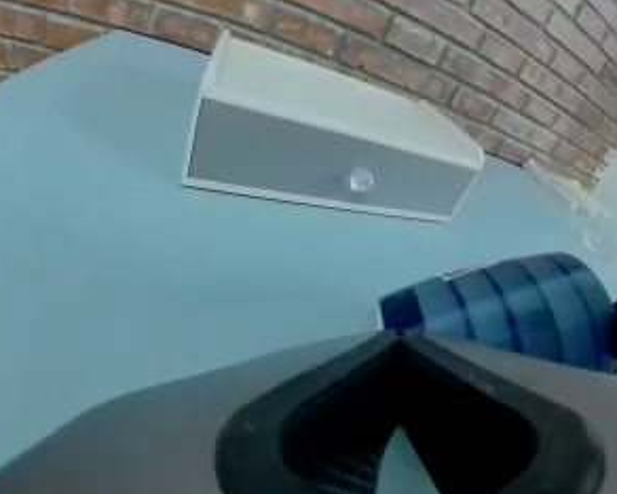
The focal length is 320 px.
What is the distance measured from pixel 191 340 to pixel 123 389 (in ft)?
0.12

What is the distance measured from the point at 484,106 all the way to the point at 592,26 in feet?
1.07

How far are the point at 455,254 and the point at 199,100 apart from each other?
23.3 cm

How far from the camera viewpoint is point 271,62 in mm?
246

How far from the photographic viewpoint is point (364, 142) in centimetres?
21.4

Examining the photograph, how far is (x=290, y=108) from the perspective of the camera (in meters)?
0.19

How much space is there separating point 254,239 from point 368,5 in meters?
0.43

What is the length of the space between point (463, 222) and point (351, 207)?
0.462 feet

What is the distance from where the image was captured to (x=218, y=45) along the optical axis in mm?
213

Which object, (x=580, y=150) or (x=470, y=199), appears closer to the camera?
(x=470, y=199)

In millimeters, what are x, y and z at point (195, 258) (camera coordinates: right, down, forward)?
(-63, 7, 181)

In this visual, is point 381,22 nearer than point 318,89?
No

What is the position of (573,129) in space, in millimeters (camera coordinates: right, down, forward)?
(653, -274, 576)

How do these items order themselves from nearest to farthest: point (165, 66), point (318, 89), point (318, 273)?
1. point (318, 273)
2. point (318, 89)
3. point (165, 66)

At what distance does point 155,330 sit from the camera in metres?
0.15

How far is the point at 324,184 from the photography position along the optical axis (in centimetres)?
23.5

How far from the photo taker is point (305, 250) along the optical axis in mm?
214

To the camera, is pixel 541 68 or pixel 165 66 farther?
pixel 541 68

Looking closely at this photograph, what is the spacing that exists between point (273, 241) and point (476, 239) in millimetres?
208

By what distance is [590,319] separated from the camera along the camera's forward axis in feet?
0.32

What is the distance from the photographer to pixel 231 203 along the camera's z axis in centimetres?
22.2

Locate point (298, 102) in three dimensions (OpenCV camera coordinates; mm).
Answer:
(-9, -97, 203)

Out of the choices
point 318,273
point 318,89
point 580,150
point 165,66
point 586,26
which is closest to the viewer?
point 318,273
